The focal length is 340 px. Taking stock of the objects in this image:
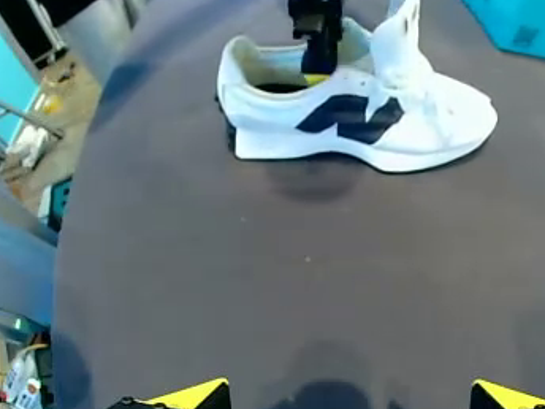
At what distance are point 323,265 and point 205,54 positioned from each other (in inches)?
14.79

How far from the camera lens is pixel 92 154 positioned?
16.67 inches

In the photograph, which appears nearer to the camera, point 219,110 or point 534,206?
point 534,206

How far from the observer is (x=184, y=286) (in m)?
0.311

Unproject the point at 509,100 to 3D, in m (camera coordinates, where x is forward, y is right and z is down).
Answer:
(0.360, 0.308, -0.160)

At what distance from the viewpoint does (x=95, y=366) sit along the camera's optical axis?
0.949ft

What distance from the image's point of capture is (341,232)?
0.308 meters

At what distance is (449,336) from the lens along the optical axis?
0.245m

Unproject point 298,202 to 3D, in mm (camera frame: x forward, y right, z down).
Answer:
(330, 26, -2)

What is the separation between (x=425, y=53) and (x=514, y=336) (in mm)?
396

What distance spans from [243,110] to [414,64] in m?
0.155

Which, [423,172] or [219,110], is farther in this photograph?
[219,110]

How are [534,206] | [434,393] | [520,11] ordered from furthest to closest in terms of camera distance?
[520,11] > [534,206] > [434,393]

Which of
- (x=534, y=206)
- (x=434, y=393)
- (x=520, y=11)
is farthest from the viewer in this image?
(x=520, y=11)

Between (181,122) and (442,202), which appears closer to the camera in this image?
(442,202)

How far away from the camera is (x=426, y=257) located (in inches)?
11.10

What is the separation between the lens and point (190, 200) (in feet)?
1.161

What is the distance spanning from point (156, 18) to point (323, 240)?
58.9 cm

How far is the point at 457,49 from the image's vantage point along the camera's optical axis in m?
0.417

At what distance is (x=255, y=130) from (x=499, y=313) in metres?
0.291

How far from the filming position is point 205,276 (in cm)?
31.1

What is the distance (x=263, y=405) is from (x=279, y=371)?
0.033m

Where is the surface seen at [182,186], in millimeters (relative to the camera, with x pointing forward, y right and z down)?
(364, -100, -22)
